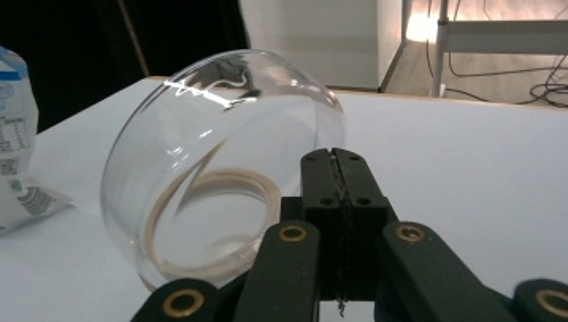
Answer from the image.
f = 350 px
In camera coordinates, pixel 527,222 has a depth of 25.5 cm.
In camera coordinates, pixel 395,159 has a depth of 34.3 cm.
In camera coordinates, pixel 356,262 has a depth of 8.1 cm.
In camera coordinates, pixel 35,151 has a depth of 46.7 cm.
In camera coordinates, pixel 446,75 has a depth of 198.3 cm.
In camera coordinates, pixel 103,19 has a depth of 131.1 cm.
